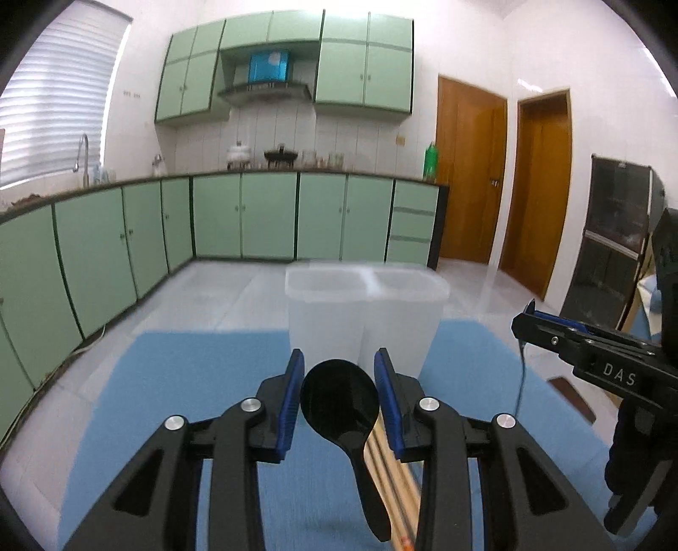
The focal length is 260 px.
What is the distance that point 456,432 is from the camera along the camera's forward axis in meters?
0.062

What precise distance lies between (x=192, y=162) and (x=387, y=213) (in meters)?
2.061

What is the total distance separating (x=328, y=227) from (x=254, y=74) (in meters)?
1.595

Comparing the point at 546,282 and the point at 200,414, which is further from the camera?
the point at 546,282

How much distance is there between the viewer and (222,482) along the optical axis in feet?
0.150

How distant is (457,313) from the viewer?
1.538 m

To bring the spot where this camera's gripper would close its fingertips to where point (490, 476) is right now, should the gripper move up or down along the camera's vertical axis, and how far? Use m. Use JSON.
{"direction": "down", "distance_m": 0.023}

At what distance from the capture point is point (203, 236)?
6.525ft

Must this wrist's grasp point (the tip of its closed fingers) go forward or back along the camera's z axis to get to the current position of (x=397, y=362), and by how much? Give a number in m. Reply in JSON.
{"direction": "forward", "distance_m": 0.109}

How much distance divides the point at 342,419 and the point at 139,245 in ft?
5.575

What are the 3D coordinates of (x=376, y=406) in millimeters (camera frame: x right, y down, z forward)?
(17, 53, 107)

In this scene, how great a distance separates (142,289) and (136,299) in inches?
3.32

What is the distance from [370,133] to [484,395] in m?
2.468

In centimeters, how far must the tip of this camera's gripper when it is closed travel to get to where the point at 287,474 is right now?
13.4

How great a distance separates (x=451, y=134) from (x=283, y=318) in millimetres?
2360

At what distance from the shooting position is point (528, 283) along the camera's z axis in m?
2.133

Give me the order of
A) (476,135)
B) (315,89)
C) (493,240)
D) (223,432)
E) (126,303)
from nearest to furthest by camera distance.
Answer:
(223,432) → (126,303) → (315,89) → (476,135) → (493,240)

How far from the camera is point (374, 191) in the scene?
1.865 meters

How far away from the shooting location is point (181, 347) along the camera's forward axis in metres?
0.303

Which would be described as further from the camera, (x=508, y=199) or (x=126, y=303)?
(x=508, y=199)

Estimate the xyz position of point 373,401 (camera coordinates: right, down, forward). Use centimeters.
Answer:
(1.5, 5.0, 10.7)

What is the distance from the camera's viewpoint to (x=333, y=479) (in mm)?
172

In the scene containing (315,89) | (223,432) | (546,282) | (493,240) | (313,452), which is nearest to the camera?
(223,432)

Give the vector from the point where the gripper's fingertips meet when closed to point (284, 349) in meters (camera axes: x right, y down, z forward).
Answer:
(-0.071, 0.046, 0.198)

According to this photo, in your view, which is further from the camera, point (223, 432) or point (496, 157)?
point (496, 157)

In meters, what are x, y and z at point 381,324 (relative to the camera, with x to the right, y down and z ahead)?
(0.036, 0.032, 0.218)

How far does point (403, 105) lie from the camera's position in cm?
165.1
